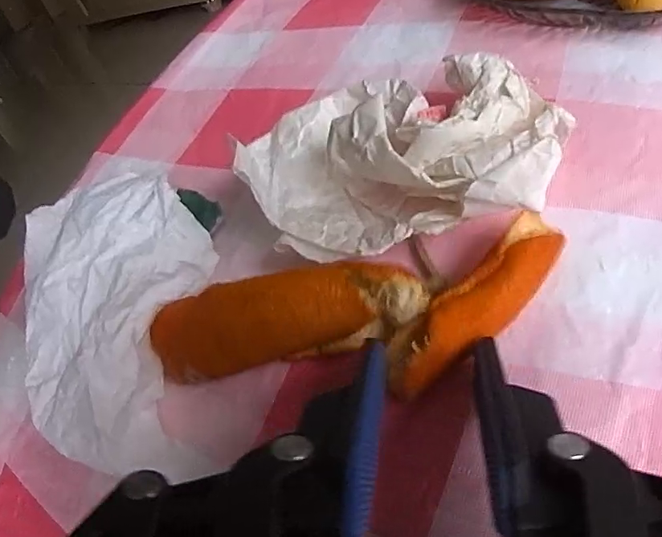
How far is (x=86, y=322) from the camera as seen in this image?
0.502ft

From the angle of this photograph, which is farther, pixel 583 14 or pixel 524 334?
pixel 583 14

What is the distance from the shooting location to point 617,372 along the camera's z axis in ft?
0.355

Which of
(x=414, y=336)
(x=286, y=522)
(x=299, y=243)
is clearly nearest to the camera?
(x=286, y=522)

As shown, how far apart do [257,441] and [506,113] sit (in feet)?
0.399

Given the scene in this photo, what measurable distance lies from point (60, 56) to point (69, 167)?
1374 mm

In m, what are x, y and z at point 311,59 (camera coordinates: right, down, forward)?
(-0.013, -0.108, 0.243)

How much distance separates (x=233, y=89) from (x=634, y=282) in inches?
8.61

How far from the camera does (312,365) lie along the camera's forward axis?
0.145 m

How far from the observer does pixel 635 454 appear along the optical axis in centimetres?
9.6

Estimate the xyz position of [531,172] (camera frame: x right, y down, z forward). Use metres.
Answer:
(0.050, -0.024, 0.116)

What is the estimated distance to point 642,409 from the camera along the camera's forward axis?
0.100 meters

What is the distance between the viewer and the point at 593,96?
16.1 centimetres

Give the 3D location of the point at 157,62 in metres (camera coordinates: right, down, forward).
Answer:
(-0.601, -0.658, 1.469)

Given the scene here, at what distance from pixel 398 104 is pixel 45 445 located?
185 mm

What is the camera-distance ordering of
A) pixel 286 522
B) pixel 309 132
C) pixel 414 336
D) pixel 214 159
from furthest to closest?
pixel 214 159 → pixel 309 132 → pixel 414 336 → pixel 286 522

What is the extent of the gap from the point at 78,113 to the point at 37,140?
0.741 ft

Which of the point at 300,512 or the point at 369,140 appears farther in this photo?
the point at 369,140

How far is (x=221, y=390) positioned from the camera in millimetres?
152

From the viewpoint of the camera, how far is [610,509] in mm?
58

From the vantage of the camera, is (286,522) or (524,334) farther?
(524,334)

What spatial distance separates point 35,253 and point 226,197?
9.4 centimetres

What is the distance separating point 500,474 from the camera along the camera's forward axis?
7.4 cm
